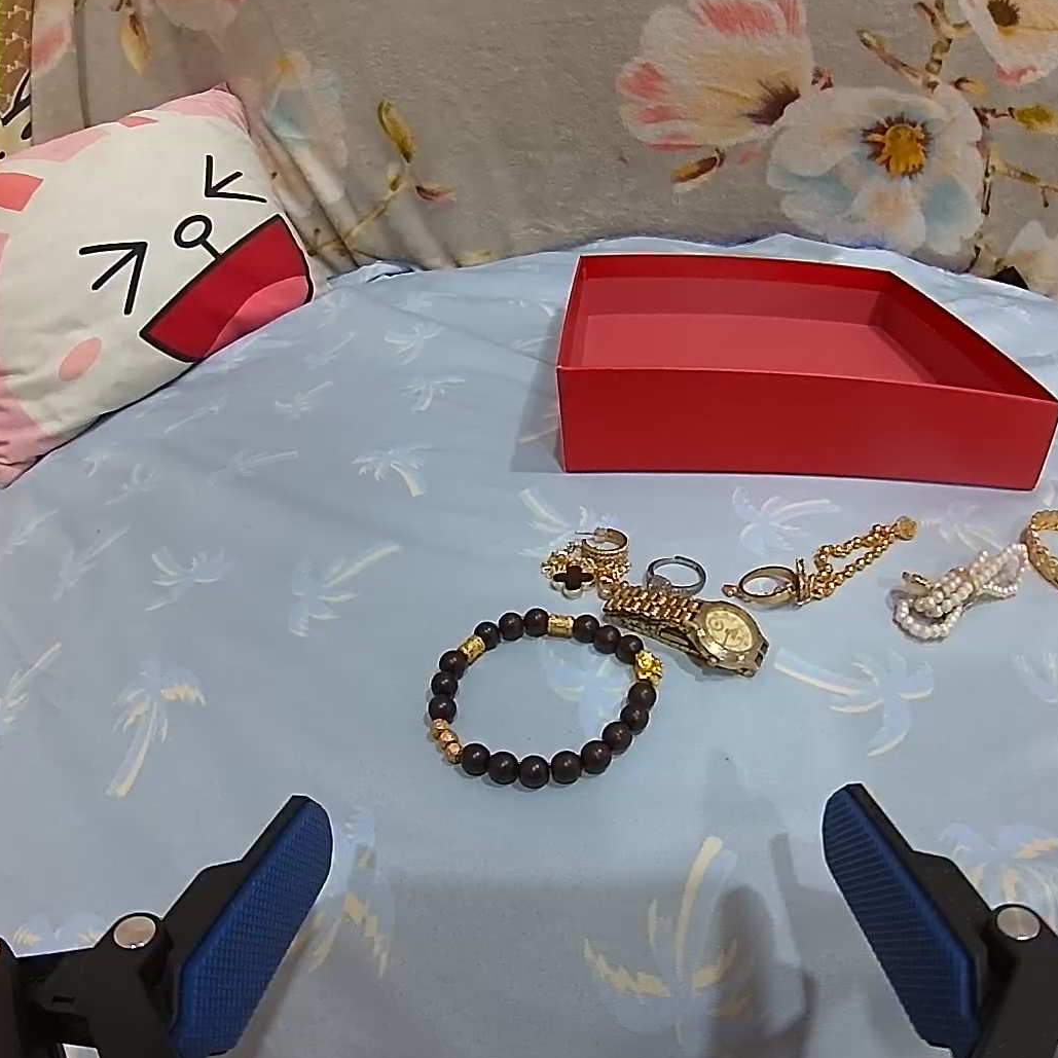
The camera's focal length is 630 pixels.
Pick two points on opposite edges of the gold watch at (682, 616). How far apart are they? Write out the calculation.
Actual size ≈ 5.2 cm
Endpoints: (617, 585), (764, 655)
Size in the image = sqrt((764 - 617)^2 + (655 - 585)^2) = 163 px
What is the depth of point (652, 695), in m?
0.173
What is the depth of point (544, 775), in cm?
15.6
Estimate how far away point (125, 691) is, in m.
0.185
